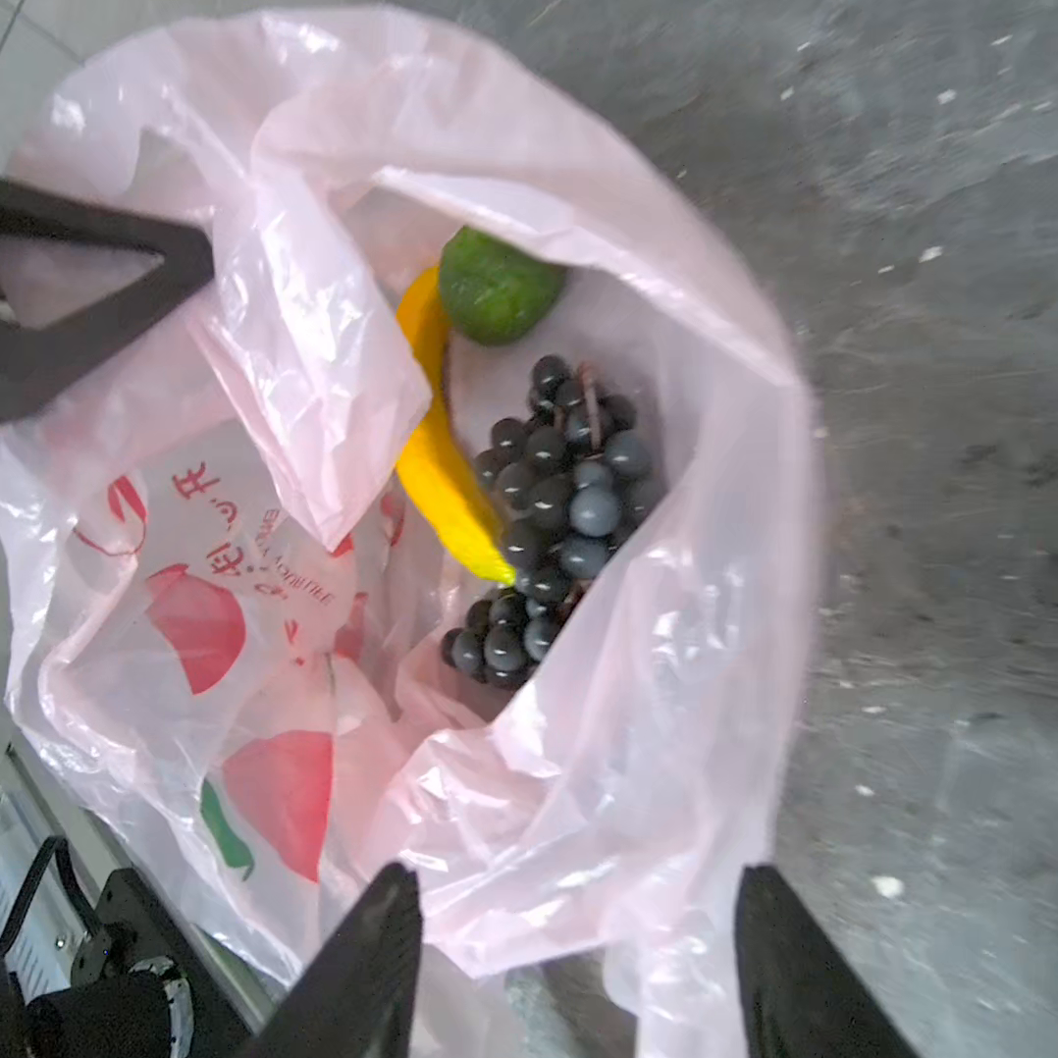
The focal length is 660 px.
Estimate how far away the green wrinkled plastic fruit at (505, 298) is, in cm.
33.9
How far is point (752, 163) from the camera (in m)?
0.319
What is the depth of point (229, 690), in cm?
23.9
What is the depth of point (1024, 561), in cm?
22.2
